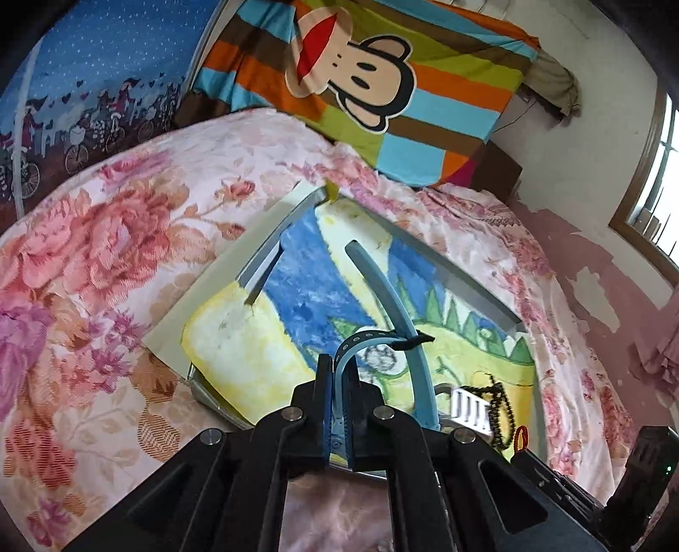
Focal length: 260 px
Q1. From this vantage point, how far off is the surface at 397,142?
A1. roughly 101 centimeters

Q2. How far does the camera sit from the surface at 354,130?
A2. roughly 94 centimeters

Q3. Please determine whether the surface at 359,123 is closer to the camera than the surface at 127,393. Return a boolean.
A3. false

